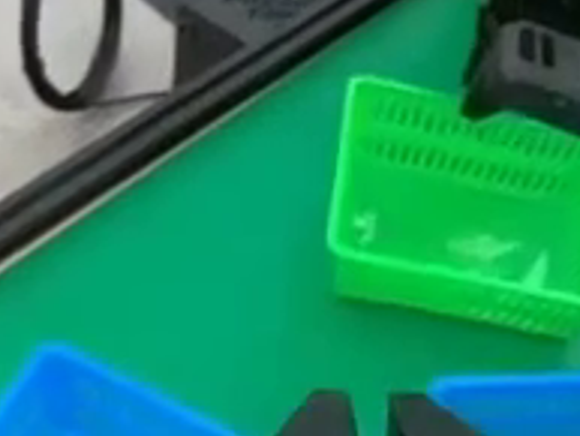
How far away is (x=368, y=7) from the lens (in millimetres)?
608

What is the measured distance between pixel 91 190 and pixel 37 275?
5.3cm

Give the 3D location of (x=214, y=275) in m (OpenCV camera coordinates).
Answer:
(-0.039, 0.030, 0.499)

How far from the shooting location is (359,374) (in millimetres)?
477

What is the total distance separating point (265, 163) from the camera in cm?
54.2

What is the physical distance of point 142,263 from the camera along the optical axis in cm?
49.6

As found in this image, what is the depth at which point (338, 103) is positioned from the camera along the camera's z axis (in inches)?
22.60

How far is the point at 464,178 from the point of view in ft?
1.79

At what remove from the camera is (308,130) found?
0.56 m

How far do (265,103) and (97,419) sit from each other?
221 mm

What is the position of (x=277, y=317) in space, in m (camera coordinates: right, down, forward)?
(-0.006, 0.050, 0.490)

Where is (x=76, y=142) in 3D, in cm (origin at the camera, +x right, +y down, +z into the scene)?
(-35.4, -12.3, 162.1)

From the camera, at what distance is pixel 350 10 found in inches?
23.45

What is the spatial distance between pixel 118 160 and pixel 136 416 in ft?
0.51

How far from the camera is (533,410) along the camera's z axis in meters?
0.44

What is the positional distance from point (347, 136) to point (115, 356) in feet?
0.51

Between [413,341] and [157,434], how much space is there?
14.6cm

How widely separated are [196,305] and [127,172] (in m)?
0.09
